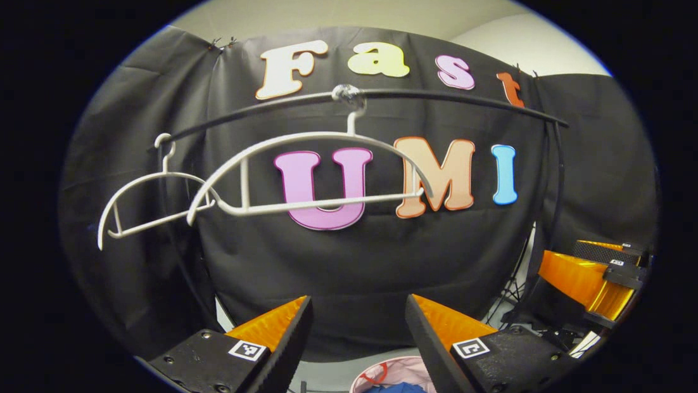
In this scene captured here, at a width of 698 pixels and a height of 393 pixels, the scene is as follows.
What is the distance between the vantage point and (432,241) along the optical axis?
630mm

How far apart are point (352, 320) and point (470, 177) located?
0.767 meters

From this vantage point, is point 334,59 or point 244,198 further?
point 334,59

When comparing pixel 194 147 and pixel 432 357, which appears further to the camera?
pixel 194 147

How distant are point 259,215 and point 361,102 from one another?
1.690 ft

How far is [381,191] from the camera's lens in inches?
24.03

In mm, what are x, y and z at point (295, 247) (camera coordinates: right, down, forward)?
(-173, 183, 614)

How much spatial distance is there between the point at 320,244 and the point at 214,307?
1.677ft

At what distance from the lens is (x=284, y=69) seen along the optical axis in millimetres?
606

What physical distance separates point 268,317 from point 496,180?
2.760 feet

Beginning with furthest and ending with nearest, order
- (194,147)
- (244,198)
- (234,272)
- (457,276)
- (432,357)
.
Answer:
1. (457,276)
2. (234,272)
3. (194,147)
4. (244,198)
5. (432,357)

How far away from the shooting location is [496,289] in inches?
27.09

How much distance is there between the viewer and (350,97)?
0.775ft

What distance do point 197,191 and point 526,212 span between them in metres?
1.278

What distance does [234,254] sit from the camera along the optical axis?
587 millimetres

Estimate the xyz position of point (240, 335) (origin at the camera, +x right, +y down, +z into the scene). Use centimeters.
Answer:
(-5.6, 7.7, 6.7)

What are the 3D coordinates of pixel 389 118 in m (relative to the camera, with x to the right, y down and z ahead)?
(0.129, -0.289, 0.605)

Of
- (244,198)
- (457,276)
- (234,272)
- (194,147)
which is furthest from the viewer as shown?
(457,276)

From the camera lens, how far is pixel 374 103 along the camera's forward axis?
610 mm

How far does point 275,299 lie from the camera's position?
24.18 inches

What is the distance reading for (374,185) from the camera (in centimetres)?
60.9

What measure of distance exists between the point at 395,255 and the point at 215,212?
62.7cm
